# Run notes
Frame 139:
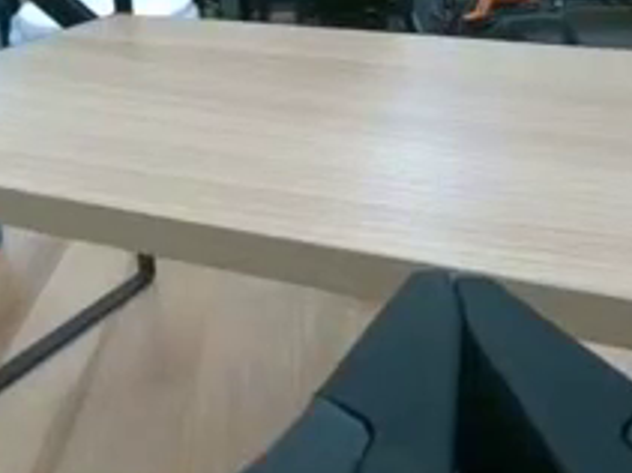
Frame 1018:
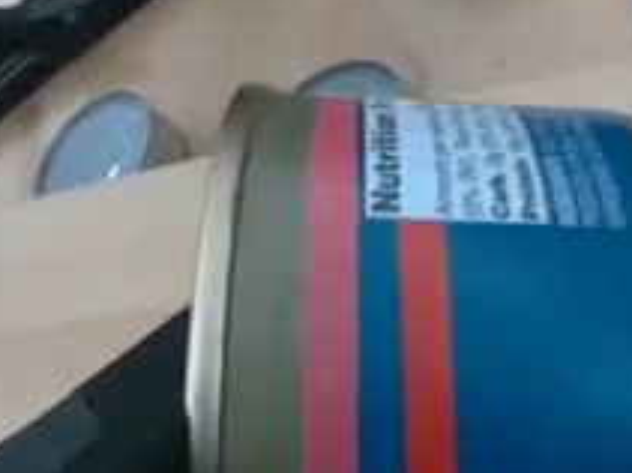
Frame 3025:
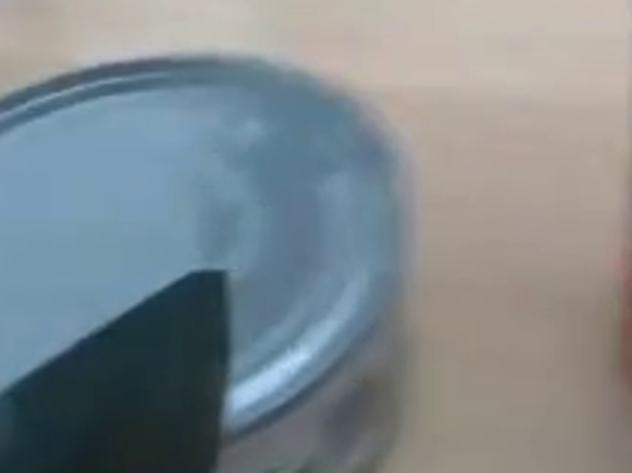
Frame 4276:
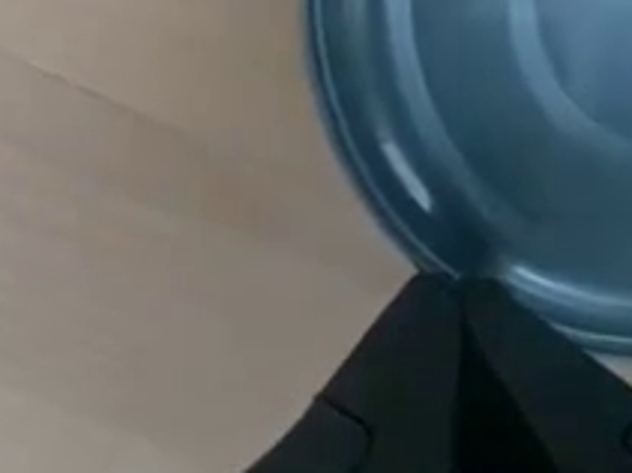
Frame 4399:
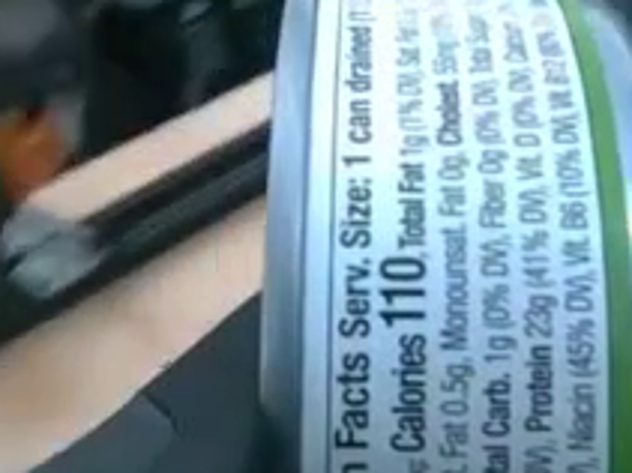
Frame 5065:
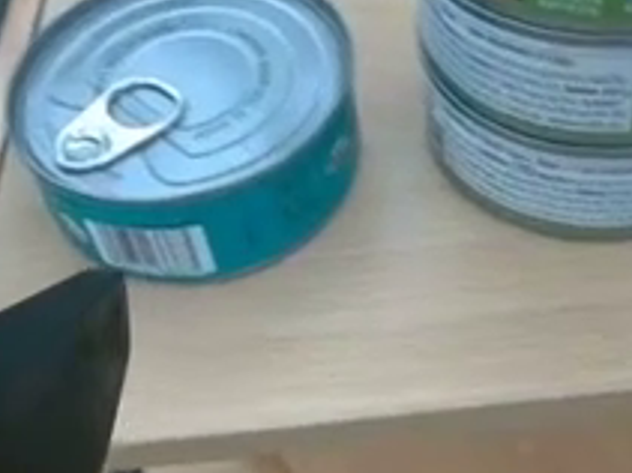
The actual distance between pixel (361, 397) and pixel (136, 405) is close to 1.9 inches.
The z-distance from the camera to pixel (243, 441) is 8.4 inches.
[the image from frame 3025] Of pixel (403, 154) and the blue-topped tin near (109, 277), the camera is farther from pixel (403, 154).
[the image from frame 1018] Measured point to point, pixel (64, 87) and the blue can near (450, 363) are 23.9 inches apart.
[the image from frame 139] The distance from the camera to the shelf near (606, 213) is 8.8 inches.
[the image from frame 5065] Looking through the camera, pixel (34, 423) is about 3.3 inches away.
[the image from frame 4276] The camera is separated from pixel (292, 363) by 5.7 inches.
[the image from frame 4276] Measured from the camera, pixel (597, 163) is 4.9 inches away.
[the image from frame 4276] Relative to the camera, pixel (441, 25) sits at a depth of 4.7 inches.
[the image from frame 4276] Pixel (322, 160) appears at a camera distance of 5.3 inches.
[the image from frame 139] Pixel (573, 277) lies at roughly 7.8 inches from the camera.
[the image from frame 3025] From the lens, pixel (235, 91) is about 6.1 inches away.
